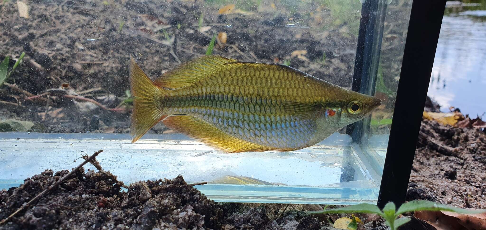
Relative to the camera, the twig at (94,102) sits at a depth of 208 mm.
